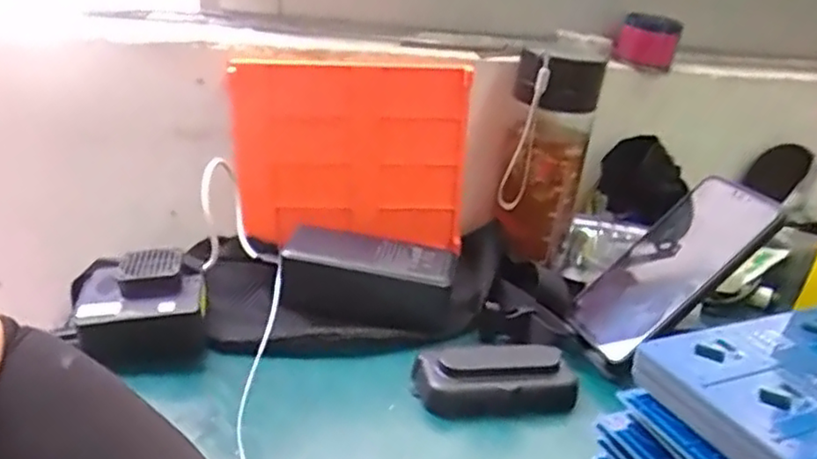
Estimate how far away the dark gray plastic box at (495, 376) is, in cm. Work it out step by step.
Opposite edges: (413, 383), (577, 376)
Real size ≈ 10.7 cm
Size in pixels = √((577 - 413)² + (383 - 376)²) = 164 px
Focal length ≈ 670 px
Distance from the camera = focal length · real size / size in pixels = 670 · 10.7 / 164 = 43.7 cm
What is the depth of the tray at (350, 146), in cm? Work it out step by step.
Opposite edges: (233, 157), (463, 157)
Real size ≈ 19.1 cm
Size in pixels = 463 - 233 = 230 px
Distance from the camera = focal length · real size / size in pixels = 670 · 19.1 / 230 = 55.6 cm
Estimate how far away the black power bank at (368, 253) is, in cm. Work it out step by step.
Opposite edges: (289, 239), (454, 270)
Real size ≈ 12.8 cm
Size in pixels = √((454 - 289)² + (270 - 239)²) = 168 px
Distance from the camera = focal length · real size / size in pixels = 670 · 12.8 / 168 = 51.0 cm
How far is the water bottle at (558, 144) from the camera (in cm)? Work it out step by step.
Opposite edges: (565, 55), (520, 259)
Real size ≈ 17.2 cm
Size in pixels = √((565 - 520)² + (259 - 55)²) = 209 px
Distance from the camera = focal length · real size / size in pixels = 670 · 17.2 / 209 = 55.1 cm
